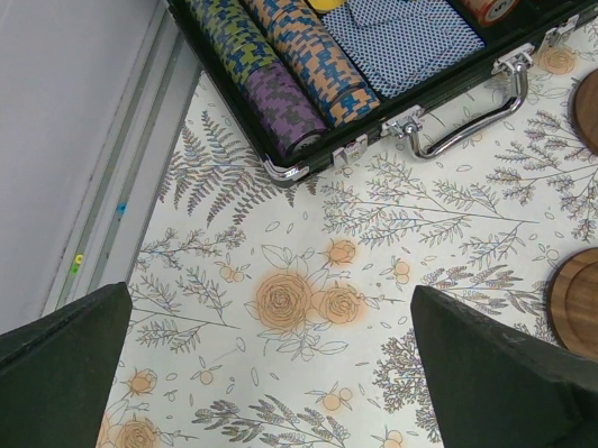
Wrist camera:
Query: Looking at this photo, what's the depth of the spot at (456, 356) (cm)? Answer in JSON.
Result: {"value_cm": 11.7}
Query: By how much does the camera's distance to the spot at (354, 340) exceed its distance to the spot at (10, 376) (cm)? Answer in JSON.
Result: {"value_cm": 26.2}
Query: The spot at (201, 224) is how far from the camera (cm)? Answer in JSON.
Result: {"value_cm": 37.4}
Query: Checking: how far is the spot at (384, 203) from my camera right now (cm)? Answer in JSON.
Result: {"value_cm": 36.9}
